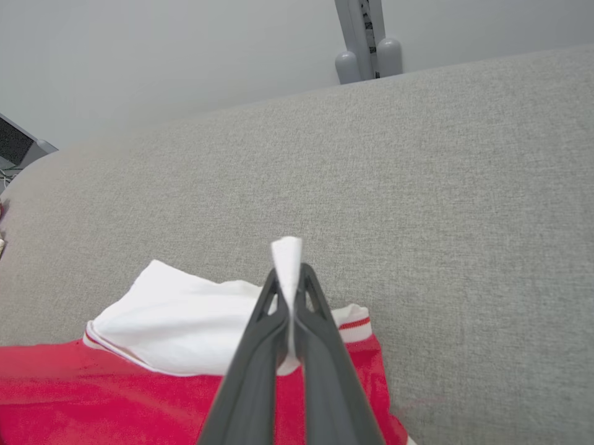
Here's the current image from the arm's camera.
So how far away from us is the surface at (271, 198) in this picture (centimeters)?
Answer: about 24.7 cm
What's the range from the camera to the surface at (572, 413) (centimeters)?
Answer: about 12.4 cm
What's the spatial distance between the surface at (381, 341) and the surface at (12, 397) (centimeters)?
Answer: about 26.7 cm
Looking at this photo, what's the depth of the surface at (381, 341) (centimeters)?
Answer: about 16.2 cm
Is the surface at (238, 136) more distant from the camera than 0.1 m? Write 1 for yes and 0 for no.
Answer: 1
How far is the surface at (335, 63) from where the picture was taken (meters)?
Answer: about 0.558 m
